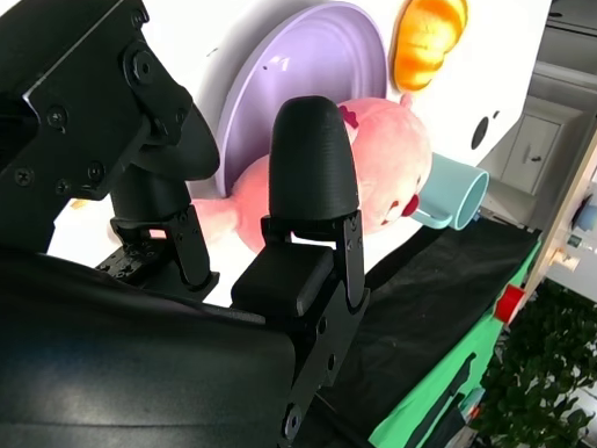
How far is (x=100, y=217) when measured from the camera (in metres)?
0.27

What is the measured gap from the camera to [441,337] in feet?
3.09

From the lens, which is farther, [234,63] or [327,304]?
[234,63]

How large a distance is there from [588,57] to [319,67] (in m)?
2.23

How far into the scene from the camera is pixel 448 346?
3.051 feet

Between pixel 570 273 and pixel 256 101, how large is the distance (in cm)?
245.2

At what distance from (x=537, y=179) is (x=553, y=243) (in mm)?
293

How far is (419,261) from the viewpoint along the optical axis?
1051mm

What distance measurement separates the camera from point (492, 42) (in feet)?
2.06

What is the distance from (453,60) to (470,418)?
50.11 inches

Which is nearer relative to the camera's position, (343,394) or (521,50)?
(521,50)

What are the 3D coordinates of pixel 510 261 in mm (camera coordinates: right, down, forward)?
(508, 90, 1080)

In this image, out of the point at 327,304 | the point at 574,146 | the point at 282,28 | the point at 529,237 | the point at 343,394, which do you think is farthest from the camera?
the point at 574,146

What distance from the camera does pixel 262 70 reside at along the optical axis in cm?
31.4

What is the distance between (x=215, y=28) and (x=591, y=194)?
2274mm

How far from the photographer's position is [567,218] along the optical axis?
1.98m

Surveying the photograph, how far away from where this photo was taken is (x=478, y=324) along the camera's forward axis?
3.226 ft

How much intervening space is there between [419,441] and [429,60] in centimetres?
98.7

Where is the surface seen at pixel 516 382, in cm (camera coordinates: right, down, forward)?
(196.4, 142.8, 403.4)

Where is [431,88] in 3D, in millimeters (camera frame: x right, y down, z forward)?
(157, -159, 539)

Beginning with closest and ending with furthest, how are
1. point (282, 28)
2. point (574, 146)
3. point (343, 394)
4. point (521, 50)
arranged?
point (282, 28)
point (521, 50)
point (343, 394)
point (574, 146)

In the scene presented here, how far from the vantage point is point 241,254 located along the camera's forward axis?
15.04 inches

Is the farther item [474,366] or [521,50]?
[474,366]
